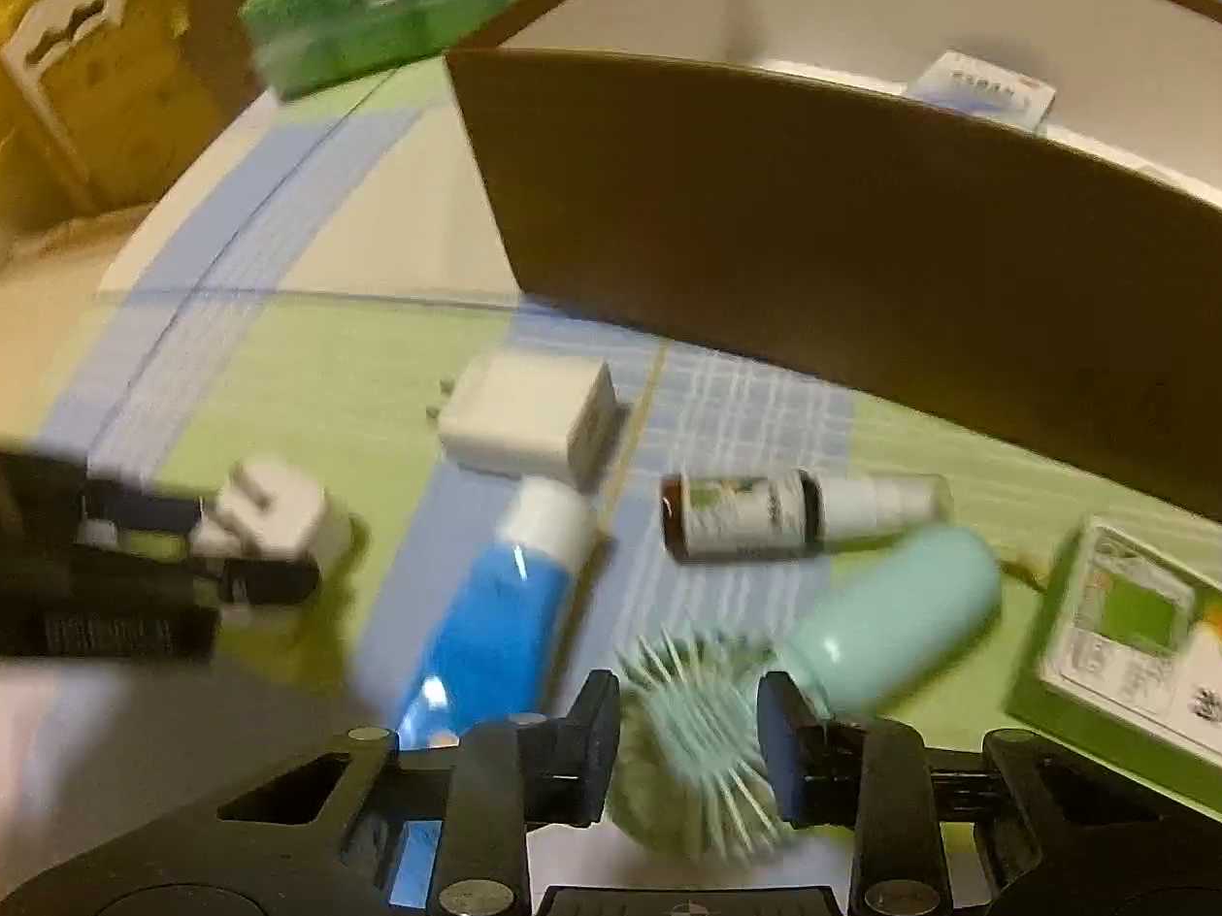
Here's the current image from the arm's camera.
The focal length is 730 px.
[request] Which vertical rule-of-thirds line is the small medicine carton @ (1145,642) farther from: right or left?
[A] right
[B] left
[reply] B
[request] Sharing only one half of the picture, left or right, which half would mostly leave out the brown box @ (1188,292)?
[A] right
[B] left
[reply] B
